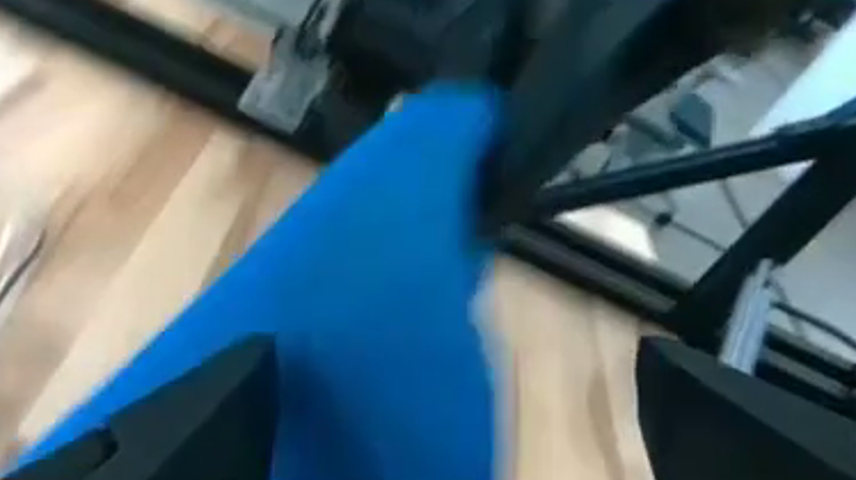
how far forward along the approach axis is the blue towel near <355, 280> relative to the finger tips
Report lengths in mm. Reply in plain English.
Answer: The approach depth from the fingertips to the blue towel near <355, 280> is about 11 mm.
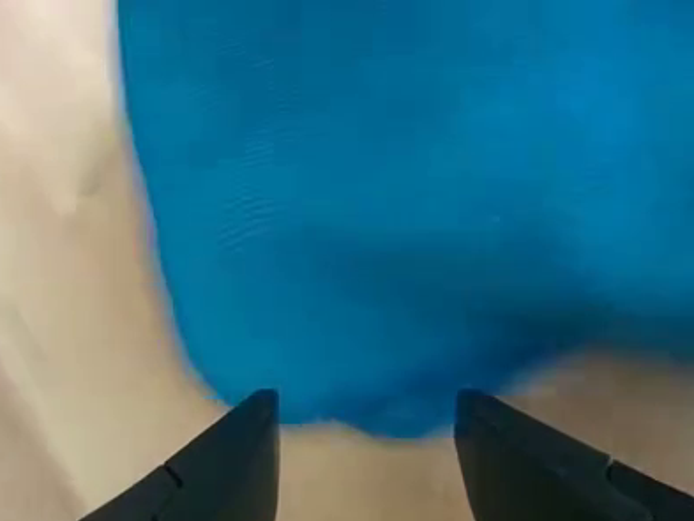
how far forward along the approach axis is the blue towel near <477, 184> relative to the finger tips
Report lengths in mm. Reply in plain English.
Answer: The approach depth from the fingertips to the blue towel near <477, 184> is about 36 mm.
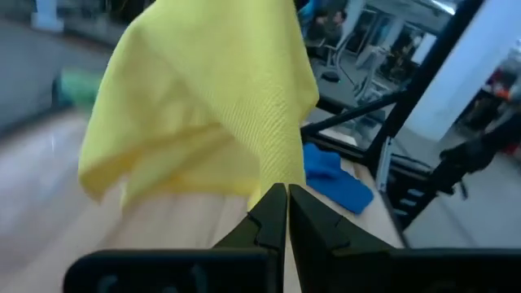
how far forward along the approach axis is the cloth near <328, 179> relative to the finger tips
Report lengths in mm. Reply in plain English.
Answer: The approach depth from the fingertips to the cloth near <328, 179> is about 368 mm.
